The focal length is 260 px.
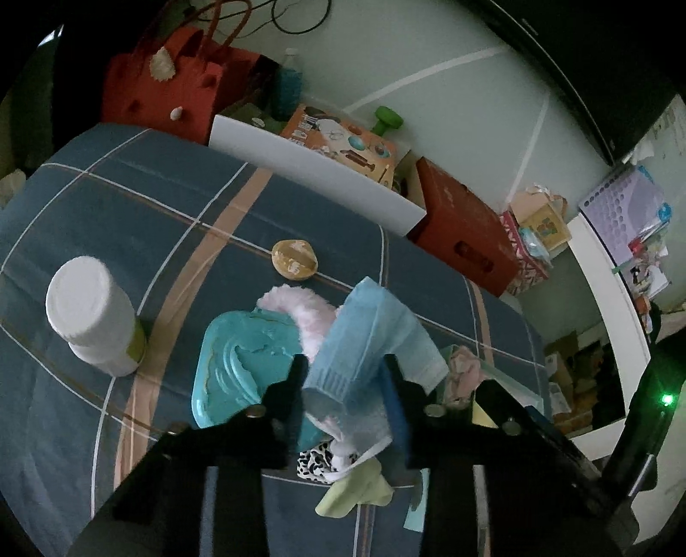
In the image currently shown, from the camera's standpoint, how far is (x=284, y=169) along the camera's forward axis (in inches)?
15.19

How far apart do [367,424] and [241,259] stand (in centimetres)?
20.9

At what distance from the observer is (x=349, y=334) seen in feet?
0.426

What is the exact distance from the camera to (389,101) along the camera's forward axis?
0.522 metres

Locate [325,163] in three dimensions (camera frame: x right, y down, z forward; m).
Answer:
(-0.025, -0.208, 0.378)

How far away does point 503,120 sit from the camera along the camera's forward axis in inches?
19.31

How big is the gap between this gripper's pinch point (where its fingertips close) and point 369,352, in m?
0.016

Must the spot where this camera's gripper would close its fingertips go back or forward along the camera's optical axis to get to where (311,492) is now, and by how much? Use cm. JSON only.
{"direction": "forward", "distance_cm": 4.9}

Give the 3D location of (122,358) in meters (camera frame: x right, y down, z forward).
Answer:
(-0.147, 0.042, 0.128)

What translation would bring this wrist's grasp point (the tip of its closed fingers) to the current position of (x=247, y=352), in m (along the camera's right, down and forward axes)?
(-0.052, -0.003, 0.008)

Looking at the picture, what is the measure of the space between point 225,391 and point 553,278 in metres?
1.297

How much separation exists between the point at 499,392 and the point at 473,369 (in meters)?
0.161

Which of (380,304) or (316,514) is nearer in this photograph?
(380,304)

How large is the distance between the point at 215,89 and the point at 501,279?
757mm

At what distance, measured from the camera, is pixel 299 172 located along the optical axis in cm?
38.9

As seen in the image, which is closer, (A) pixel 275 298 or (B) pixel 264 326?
(B) pixel 264 326

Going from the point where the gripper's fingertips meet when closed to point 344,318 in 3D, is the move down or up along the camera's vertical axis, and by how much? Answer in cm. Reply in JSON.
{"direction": "up", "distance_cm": 2.3}

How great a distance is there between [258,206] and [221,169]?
86mm

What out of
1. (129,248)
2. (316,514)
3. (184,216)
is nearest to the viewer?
(316,514)

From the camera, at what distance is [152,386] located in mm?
164

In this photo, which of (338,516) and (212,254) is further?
(212,254)

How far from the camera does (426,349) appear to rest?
15.1 centimetres

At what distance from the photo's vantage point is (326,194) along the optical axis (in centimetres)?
41.5

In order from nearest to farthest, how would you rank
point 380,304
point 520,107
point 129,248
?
point 380,304
point 129,248
point 520,107

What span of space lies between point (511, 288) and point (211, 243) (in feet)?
2.782

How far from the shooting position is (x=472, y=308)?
432mm

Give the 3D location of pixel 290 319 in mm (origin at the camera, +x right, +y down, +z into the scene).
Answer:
(-33, 15, 166)
